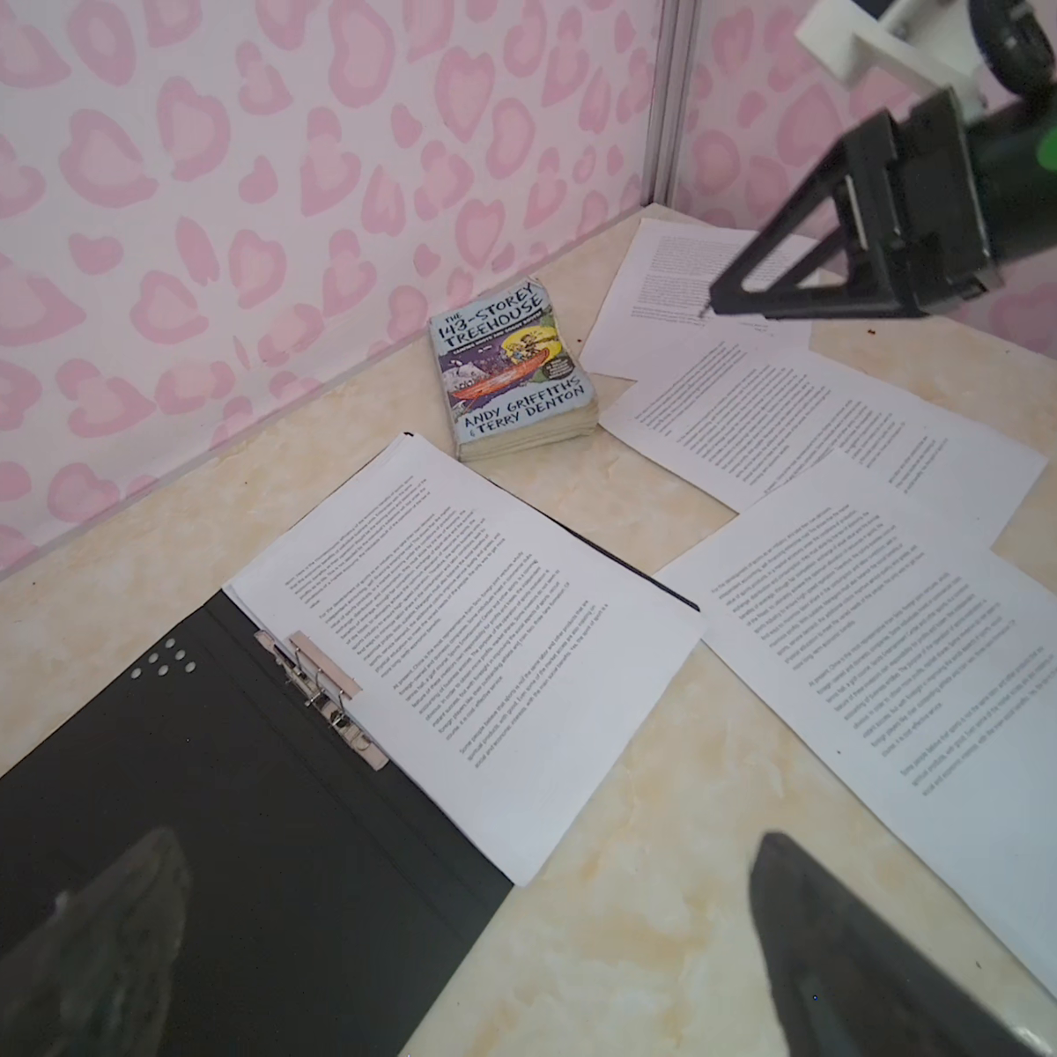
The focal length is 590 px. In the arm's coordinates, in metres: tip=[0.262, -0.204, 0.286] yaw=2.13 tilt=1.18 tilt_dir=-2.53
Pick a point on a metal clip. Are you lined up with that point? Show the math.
Metal clip: at (318, 697)
Where the gripper would land if lowered vertically: (516, 1011)
Error right in the picture ≈ -0.128 m
Error up in the picture ≈ 0.165 m
Picture right, in the arm's axes = (cos(yaw), sin(yaw)) = (cos(2.13), sin(2.13)) = (-0.531, 0.848)
Picture up, in the arm's axes = (-sin(yaw), cos(yaw)) = (-0.848, -0.531)
Move = error right * picture right + error up * picture up = -0.128 * (-0.531, 0.848) + 0.165 * (-0.848, -0.531) = (-0.072, -0.196) m
New position = tip + move = (0.262, -0.204) + (-0.072, -0.196) = (0.190, -0.400) m
Distance to move = sqrt((-0.072)^2 + (-0.196)^2) = 0.209 m
Lined up (within 0.02 m)? 0.209 >= 0.02, so no
